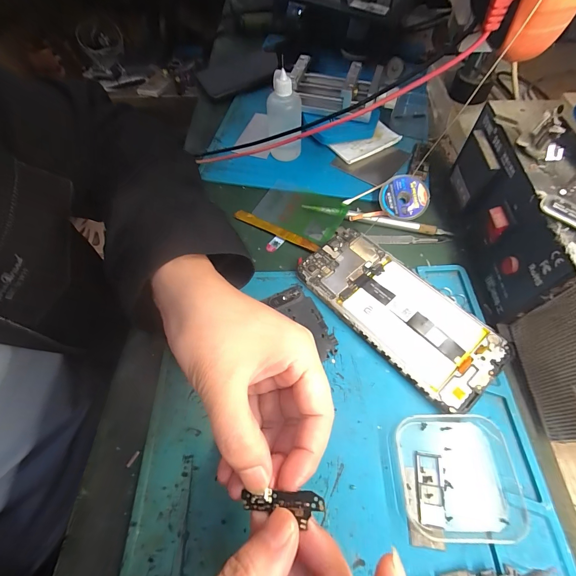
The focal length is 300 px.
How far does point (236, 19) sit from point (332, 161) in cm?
36.6

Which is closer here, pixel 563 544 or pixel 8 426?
pixel 563 544

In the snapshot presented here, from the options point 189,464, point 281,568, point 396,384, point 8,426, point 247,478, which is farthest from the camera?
point 8,426

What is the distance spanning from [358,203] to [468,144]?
10.5cm

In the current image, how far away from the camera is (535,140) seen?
205 mm

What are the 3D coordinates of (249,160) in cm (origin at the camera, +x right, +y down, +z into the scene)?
(-4.4, -14.6, 34.6)

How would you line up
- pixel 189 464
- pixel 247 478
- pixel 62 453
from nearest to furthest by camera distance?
1. pixel 247 478
2. pixel 189 464
3. pixel 62 453

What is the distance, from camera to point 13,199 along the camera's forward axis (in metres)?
0.220

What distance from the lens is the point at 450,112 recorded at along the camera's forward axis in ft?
1.175

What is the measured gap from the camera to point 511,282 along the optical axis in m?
0.217

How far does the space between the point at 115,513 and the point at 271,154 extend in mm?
347

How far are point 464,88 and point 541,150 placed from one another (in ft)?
0.739

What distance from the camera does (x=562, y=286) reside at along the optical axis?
0.586 feet

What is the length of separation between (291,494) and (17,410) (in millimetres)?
272

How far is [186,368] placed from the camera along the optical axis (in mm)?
155

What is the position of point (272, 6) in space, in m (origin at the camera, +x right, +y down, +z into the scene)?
(-0.026, -0.472, 0.506)

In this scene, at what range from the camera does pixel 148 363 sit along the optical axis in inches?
9.10

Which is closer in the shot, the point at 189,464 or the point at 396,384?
the point at 189,464

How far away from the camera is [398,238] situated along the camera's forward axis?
0.285 m

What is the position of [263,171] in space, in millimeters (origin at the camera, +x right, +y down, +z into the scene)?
(-27, -130, 339)

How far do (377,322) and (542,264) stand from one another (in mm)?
108

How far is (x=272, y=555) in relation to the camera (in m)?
0.125
